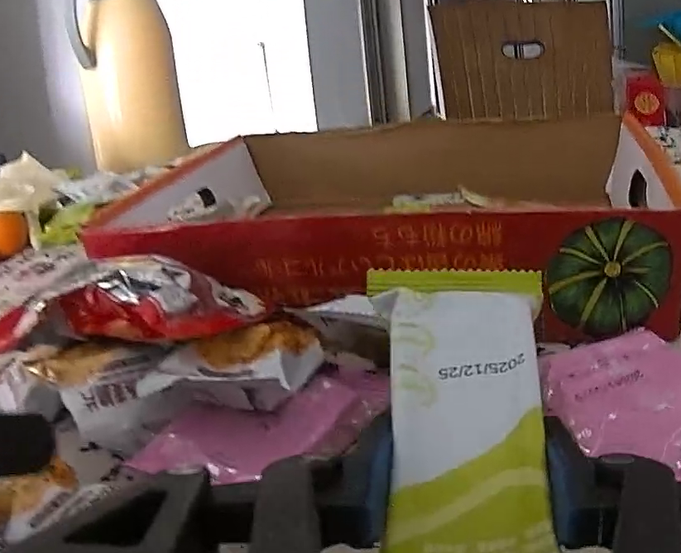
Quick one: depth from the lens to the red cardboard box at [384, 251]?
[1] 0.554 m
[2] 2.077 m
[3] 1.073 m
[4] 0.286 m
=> 4
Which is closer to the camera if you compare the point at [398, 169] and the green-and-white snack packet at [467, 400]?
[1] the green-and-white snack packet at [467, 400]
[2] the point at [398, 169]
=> 1
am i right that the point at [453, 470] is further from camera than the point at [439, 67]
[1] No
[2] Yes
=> 1
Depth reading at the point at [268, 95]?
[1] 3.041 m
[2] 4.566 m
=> 1
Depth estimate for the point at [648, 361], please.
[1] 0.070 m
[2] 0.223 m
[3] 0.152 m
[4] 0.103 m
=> 2
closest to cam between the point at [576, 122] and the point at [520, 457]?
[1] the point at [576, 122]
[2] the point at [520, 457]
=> 2
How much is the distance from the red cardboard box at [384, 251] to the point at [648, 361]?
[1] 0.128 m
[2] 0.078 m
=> 1
